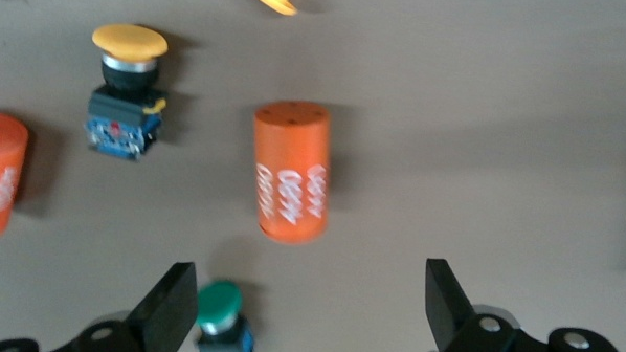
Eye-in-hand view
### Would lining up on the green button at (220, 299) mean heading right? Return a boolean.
False

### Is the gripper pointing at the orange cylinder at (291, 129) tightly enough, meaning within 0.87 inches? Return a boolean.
False

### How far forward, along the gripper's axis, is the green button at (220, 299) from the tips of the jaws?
5.3 inches

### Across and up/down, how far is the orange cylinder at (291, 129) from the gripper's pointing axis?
Left 0.6 inches, up 2.0 inches

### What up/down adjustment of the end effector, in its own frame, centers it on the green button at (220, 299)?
Down 3.4 inches

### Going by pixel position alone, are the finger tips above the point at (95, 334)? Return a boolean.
True

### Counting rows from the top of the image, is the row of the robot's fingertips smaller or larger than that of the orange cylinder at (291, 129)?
Larger

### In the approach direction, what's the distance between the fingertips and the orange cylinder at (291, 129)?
2.7 inches

